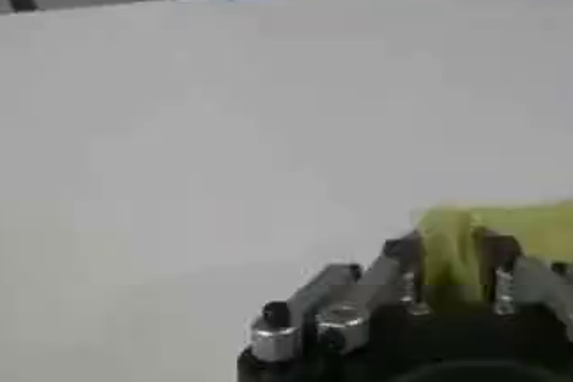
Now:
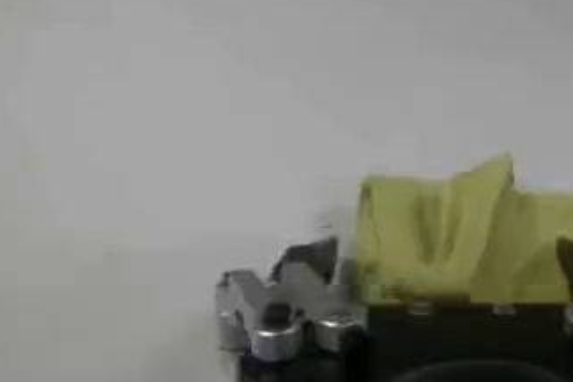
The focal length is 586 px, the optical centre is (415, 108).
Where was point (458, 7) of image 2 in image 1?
[525, 64]
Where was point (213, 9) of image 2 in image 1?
[202, 144]
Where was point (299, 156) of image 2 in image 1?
out of view
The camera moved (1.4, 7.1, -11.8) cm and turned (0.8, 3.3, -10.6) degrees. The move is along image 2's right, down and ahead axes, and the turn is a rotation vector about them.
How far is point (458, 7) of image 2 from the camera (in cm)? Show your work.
Match in image 1: (525, 64)
Lens distortion: small
Corrected for the turn = (525, 64) rotated by (-0.8, -3.3, 10.6) degrees = (496, 90)
Parallax in y = 90 - 7 = 83 px
Pixels from centre = 90 - 108 = -18 px
Depth = (focal length * move down - pixels from centre * move ahead) / parallax = (586 * 7.1 - (-18) * (-11.8)) / 83 = (4160.6 - 212.4) / 83 = 3948.2 / 83 = 47.6 cm
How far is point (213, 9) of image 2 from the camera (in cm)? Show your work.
Match in image 1: (202, 144)
Lens distortion: small
Corrected for the turn = (202, 144) rotated by (-0.8, -3.3, 10.6) degrees = (159, 109)
Parallax in y = 109 - 9 = 100 px
Pixels from centre = 109 - 108 = 1 px
Depth = (focal length * move down - pixels from centre * move ahead) / parallax = (586 * 7.1 - 1 * (-11.8)) / 100 = (4160.6 - (-11.8)) / 100 = 4172.4 / 100 = 41.7 cm
